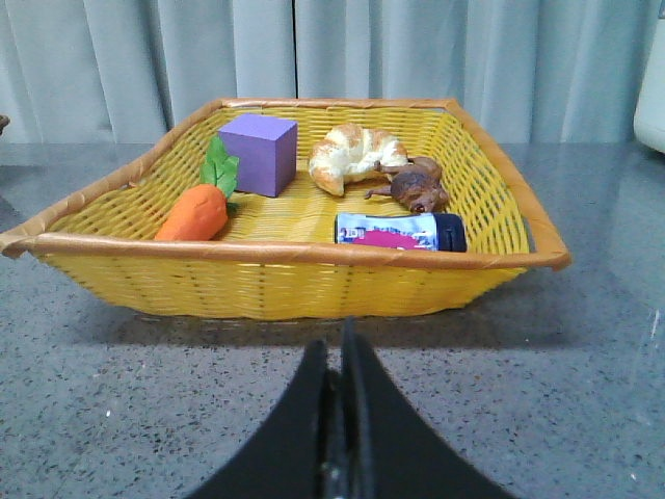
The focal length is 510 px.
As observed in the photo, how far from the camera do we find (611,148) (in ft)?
2.28

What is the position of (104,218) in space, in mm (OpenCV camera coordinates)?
(-150, -12, 343)

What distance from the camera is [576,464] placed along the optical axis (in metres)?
0.21

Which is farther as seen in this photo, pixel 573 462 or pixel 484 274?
pixel 484 274

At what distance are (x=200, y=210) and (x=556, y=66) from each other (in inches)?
21.85

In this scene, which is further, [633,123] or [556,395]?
[633,123]

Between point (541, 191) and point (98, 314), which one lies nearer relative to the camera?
point (98, 314)

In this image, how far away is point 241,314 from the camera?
29.5 centimetres

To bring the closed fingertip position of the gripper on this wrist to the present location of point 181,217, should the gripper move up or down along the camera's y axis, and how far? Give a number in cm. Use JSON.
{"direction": "up", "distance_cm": 4.6}

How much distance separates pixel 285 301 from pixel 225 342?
1.73 inches

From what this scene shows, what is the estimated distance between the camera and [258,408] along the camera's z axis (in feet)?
0.80

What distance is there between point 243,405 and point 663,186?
507 millimetres

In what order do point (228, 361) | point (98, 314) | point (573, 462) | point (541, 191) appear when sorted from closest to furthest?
point (573, 462), point (228, 361), point (98, 314), point (541, 191)

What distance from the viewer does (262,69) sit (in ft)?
2.38

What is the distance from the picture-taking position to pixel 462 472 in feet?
0.21

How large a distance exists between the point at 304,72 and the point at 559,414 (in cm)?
59.6

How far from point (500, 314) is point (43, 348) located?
0.27 m

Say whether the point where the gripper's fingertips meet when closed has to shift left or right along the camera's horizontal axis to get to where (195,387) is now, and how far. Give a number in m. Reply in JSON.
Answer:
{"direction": "left", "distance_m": 0.070}

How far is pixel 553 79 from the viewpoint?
708 millimetres

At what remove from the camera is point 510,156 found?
66.4 centimetres

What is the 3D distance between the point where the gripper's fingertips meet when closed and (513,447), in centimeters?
14.1

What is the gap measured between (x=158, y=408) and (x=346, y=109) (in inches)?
16.68

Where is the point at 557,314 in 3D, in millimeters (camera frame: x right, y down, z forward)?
(139, 47, 314)

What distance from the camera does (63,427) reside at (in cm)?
23.6

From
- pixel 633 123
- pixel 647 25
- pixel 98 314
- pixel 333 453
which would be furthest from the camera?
pixel 633 123

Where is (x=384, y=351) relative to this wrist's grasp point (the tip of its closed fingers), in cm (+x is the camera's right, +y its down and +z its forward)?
(2.8, 3.1, 16.5)

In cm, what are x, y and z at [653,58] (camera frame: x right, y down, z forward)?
(38.2, -21.1, 60.8)
